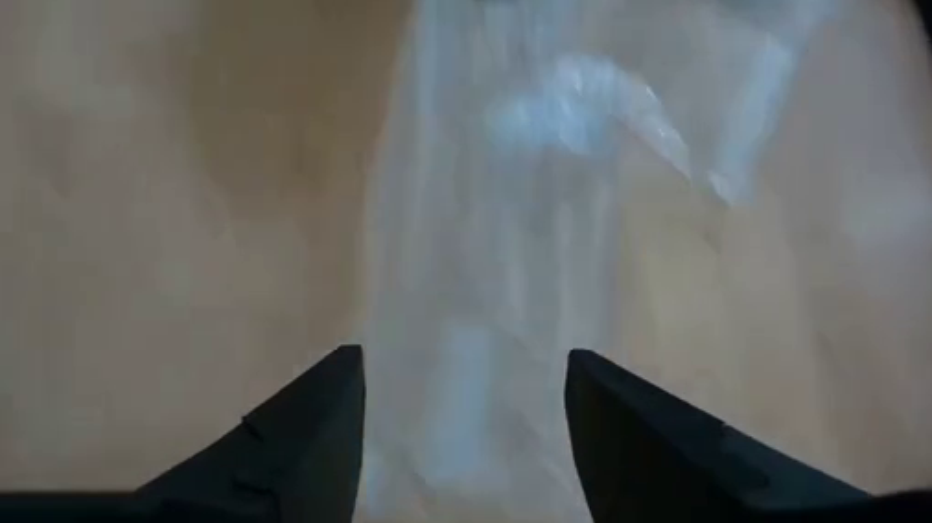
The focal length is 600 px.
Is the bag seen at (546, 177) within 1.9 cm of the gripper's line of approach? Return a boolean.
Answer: false
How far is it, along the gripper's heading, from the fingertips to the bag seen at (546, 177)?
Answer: 13.4 cm
